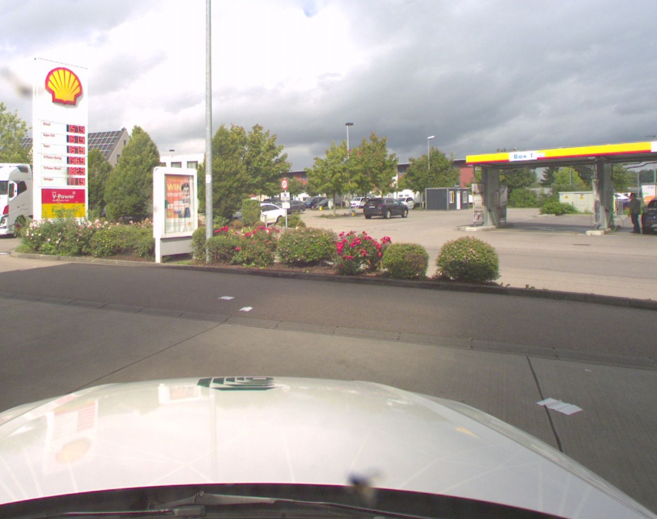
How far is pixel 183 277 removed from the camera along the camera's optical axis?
9927mm

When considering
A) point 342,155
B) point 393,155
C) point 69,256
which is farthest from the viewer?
point 393,155

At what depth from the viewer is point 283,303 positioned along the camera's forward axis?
7376 mm

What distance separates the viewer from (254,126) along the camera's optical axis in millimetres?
32049

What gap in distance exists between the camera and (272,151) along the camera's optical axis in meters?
30.2

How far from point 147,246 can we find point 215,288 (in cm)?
555

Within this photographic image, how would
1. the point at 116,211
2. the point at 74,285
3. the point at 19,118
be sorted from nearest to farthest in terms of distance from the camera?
the point at 74,285 < the point at 116,211 < the point at 19,118

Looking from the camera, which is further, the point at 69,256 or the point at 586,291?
the point at 69,256

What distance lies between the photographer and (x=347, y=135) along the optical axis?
4180 centimetres

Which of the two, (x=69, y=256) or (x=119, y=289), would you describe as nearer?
(x=119, y=289)

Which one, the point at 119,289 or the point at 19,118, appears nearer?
the point at 119,289

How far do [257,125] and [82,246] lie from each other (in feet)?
69.5

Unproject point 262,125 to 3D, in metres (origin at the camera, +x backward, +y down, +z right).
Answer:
(-32.38, -9.44, -4.77)

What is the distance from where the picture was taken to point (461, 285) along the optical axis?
8817mm

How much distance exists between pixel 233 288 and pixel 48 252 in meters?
8.51

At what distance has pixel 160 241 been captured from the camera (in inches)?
494

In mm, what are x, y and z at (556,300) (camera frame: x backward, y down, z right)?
(-8087, 562, 3321)

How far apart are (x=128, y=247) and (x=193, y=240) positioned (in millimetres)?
2145

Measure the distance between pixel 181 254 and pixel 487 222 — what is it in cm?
1766

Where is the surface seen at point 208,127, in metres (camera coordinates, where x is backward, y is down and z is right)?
(-11.54, -3.37, -3.13)

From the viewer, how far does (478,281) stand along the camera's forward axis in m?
9.14

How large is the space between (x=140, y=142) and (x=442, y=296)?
28194mm

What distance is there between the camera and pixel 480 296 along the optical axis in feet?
27.3
